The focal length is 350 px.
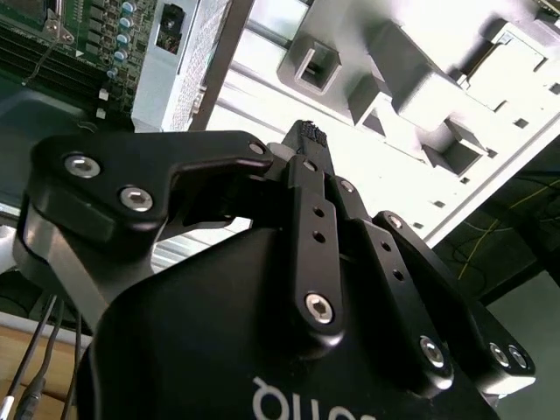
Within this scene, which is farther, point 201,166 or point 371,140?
point 371,140

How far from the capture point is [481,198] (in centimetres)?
41.2

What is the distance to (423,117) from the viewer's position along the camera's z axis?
0.651ft

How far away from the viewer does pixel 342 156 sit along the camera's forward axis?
1.254 ft

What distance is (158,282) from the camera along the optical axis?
67 millimetres

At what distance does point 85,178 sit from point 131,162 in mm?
13

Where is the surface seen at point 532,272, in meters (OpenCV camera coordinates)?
(1.196, 0.300, 1.611)

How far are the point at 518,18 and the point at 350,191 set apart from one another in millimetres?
274

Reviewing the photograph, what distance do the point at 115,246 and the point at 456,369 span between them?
8.6cm

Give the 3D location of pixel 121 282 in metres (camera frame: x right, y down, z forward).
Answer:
(-0.032, 0.015, 0.071)

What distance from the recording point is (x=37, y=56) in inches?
12.01

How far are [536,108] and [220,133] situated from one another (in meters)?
0.364

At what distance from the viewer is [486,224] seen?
1474 millimetres

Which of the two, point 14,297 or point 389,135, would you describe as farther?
point 14,297

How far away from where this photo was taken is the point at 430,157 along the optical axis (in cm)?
35.0

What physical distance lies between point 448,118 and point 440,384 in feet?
1.087

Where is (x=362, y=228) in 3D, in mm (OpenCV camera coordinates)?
(26, 6, 108)

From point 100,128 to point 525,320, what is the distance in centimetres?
193.8

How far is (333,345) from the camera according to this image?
67 millimetres

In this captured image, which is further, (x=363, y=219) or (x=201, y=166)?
(x=363, y=219)

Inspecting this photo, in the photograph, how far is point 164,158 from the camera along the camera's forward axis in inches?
3.57

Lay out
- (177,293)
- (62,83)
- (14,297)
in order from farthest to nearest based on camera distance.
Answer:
1. (14,297)
2. (62,83)
3. (177,293)

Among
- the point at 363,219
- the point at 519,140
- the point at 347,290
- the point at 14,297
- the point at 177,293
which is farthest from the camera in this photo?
the point at 14,297
